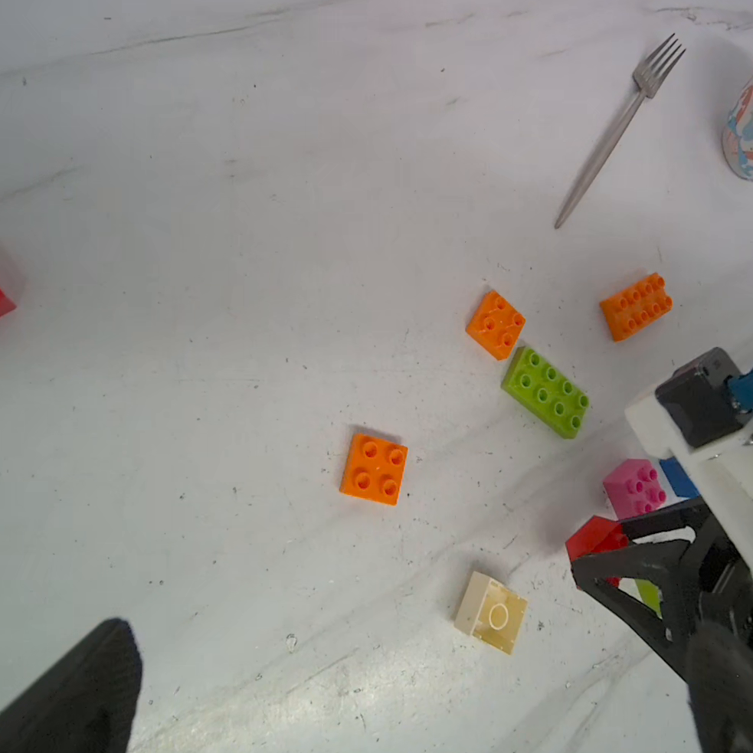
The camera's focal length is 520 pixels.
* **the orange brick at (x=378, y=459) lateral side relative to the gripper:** Left.
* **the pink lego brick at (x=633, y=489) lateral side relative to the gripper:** Right.
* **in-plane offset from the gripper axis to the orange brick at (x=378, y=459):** Left 0.021 meters and down 0.090 meters.
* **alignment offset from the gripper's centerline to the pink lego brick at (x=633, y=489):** Right 0.149 meters and down 0.148 meters.
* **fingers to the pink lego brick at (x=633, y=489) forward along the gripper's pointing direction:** 0.215 meters.
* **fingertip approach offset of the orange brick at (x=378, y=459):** 0.169 meters.
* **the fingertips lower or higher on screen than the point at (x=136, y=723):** Higher.
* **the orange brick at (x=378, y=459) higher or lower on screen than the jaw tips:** Higher.
